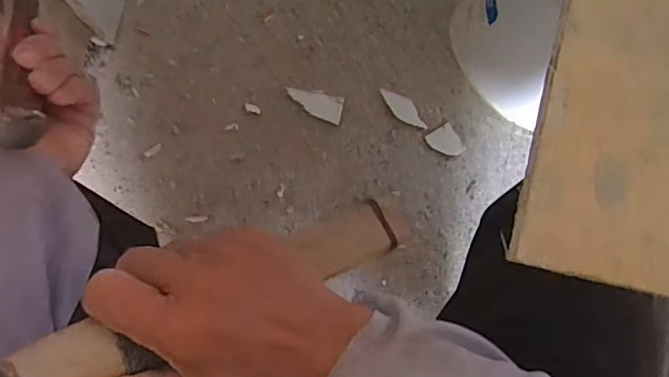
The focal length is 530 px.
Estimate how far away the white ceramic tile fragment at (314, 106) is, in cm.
65.0
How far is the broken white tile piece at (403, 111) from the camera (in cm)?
66.6
